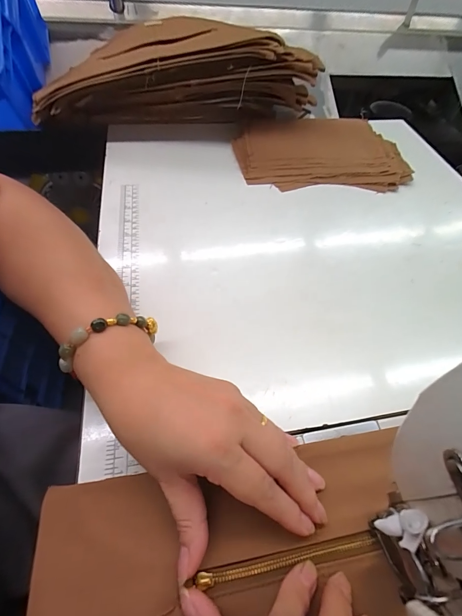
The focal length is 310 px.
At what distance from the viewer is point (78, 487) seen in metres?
0.210

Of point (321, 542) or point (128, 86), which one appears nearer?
point (321, 542)

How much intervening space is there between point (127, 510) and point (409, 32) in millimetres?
1161

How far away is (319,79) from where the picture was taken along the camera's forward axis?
0.721 meters

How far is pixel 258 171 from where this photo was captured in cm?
45.1

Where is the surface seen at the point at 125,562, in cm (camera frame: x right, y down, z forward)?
(-6.4, 15.4, 18.4)

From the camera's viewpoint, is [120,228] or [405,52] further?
[405,52]

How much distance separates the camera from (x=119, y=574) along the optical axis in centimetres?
18.1

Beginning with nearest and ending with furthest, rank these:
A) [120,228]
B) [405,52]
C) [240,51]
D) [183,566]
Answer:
[183,566]
[120,228]
[240,51]
[405,52]

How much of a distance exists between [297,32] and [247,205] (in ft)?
2.031

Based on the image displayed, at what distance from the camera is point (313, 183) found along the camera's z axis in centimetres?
44.9

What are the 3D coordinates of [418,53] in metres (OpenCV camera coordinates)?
(0.463, -0.625, 0.766)

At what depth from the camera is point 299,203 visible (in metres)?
0.450

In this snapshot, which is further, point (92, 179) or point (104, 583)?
point (92, 179)

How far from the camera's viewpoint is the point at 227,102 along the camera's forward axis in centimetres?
48.8

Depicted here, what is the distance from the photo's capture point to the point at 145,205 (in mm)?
459

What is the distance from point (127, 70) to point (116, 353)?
40.6 cm

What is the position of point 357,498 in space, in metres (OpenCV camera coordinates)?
(0.090, 0.136, 0.213)

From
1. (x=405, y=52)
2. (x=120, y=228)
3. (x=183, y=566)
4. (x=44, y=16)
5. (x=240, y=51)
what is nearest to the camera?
(x=183, y=566)

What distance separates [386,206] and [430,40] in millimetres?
693

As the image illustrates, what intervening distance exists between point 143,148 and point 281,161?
0.685 feet

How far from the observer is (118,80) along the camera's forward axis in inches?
16.82

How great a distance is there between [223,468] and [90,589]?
4.21 inches
